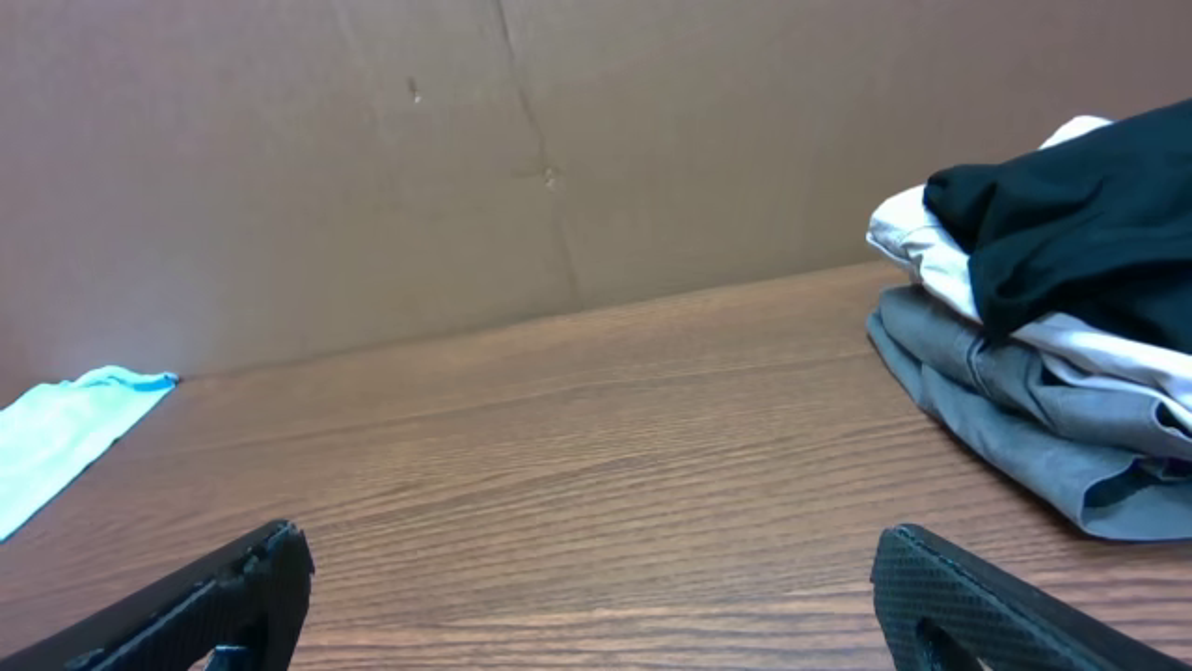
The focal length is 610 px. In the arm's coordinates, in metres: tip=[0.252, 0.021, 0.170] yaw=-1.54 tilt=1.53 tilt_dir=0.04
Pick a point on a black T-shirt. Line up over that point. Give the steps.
Black T-shirt: at (1079, 205)
Going straight down, the gripper lands: below the picture
Error right in the picture ≈ 0.251 m
Error up in the picture ≈ 0.247 m
Picture right, in the arm's axes = (cos(yaw), sin(yaw)) = (cos(-1.54), sin(-1.54)) = (0.031, -1.000)
Picture up, in the arm's axes = (-sin(yaw), cos(yaw)) = (1.000, 0.031)
Move = error right * picture right + error up * picture up = 0.251 * (0.031, -1.000) + 0.247 * (1.000, 0.031) = (0.255, -0.243) m
Target = tip + move = (0.252, 0.021) + (0.255, -0.243) = (0.507, -0.222) m
Length of the move = sqrt(0.255^2 + (-0.243)^2) = 0.352 m
Already lined up (within 0.02 m)? 0.352 >= 0.02, so no
